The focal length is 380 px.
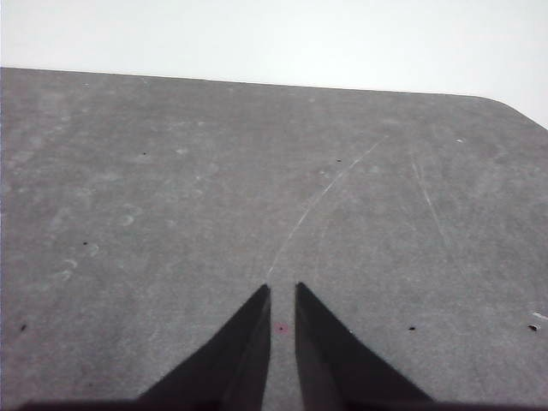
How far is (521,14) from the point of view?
642 mm

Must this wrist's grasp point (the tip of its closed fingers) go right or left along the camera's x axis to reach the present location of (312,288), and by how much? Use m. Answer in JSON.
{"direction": "right", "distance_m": 0.022}

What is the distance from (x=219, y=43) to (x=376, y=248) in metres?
0.47

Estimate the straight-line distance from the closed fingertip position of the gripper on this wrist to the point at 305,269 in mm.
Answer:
183

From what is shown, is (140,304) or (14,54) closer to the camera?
(140,304)

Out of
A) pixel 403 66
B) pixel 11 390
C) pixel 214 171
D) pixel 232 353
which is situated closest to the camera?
pixel 232 353

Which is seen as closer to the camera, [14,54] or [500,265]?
[500,265]

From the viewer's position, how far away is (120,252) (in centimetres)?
30.0

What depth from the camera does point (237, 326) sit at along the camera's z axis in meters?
0.09

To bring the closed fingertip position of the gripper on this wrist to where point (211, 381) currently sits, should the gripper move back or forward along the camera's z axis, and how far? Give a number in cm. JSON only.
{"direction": "back", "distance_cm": 5.1}

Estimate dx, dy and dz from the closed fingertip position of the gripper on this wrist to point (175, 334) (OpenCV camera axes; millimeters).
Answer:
(-67, 53, 121)

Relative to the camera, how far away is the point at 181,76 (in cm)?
66.7

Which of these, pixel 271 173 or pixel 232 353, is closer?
pixel 232 353

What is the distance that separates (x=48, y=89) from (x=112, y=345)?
483mm

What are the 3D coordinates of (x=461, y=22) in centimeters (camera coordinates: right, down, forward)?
(29.9, -30.2, 64.4)

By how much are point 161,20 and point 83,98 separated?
0.589ft

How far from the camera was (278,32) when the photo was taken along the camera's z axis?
0.64m

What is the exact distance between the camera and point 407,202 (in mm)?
400

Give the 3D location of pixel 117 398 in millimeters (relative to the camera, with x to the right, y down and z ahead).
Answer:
(-87, 104, 208)

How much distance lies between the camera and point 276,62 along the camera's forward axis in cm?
66.3

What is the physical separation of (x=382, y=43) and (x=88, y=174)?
51.3cm

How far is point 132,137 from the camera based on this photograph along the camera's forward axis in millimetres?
465

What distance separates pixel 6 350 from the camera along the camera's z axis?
8.77 inches

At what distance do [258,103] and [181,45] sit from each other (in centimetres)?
16.7

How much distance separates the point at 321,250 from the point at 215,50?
46.0cm

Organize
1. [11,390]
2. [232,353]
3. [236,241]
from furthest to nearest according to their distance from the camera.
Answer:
1. [236,241]
2. [11,390]
3. [232,353]

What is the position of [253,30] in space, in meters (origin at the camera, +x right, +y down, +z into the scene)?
(-0.045, -0.284, 0.633)
